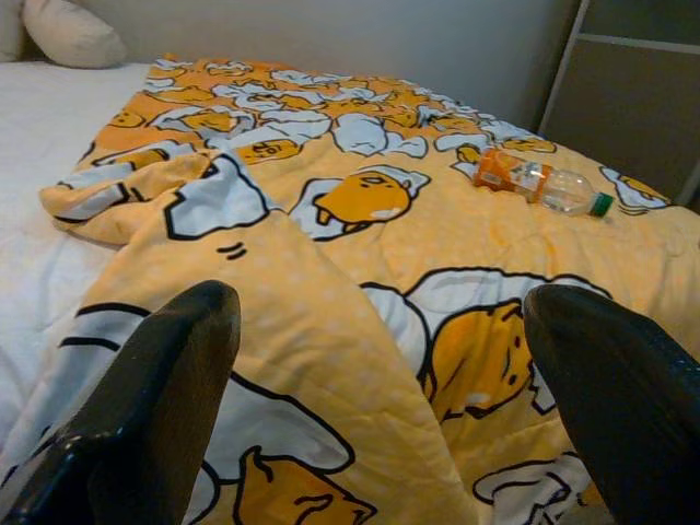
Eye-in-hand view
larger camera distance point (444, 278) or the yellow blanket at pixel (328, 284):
point (444, 278)
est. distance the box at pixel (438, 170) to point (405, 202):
can't see any box
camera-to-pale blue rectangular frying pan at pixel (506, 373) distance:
no pale blue rectangular frying pan visible
